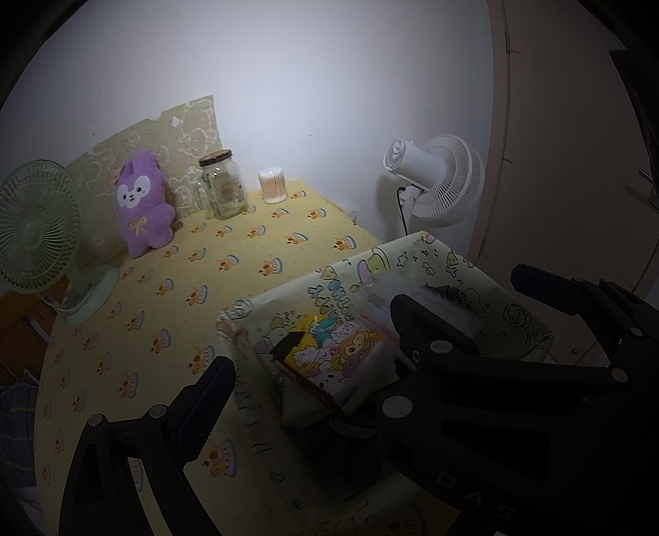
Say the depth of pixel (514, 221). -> Around 884 millimeters.
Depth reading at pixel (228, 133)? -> Around 484 millimeters.
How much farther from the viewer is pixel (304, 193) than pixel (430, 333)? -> Around 466 millimeters.
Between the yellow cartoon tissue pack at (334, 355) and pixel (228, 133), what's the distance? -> Around 577 millimeters.
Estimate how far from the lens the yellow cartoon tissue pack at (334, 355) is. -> Around 158 millimeters.
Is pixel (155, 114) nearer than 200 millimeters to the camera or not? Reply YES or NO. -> NO.
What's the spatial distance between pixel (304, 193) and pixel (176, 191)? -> Around 320 millimeters.
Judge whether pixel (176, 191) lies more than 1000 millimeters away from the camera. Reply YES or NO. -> NO.
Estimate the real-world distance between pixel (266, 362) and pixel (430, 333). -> Around 158 millimeters.
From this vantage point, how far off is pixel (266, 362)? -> Around 208 millimeters.
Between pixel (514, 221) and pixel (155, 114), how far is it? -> Around 1315 millimeters.
